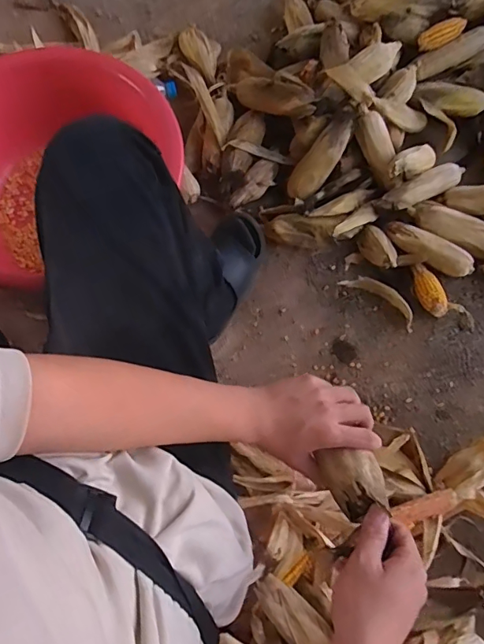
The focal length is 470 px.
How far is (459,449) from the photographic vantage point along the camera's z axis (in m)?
0.933

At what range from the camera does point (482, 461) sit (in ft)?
2.869

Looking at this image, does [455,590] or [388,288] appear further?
[388,288]

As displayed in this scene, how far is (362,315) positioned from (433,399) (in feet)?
0.729

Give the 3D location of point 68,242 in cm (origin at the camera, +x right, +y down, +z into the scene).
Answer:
(-17.8, -8.2, 48.6)

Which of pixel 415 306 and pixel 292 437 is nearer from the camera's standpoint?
pixel 292 437

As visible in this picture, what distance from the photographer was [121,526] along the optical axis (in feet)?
1.191

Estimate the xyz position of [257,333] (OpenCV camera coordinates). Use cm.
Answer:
(3.3, 2.4, 101.5)

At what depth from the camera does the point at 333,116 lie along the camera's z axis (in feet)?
3.309

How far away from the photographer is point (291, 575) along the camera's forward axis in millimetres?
757

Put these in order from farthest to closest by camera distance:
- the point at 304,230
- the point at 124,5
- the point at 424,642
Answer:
1. the point at 124,5
2. the point at 304,230
3. the point at 424,642

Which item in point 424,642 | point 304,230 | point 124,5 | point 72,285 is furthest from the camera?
point 124,5

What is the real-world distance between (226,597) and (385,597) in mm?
133

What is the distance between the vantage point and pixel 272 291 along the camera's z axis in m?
1.031

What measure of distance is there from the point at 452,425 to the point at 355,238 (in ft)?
1.421

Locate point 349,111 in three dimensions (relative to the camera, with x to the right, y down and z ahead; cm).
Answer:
(23.0, -45.1, 101.4)

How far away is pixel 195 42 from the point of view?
3.867 ft

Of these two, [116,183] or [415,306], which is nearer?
[116,183]

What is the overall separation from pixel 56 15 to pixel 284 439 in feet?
4.246

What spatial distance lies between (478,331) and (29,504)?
0.955 metres

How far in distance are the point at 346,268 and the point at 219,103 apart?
49.5cm

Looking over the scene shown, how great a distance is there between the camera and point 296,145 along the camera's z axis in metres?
1.069

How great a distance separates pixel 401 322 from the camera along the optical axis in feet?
3.302
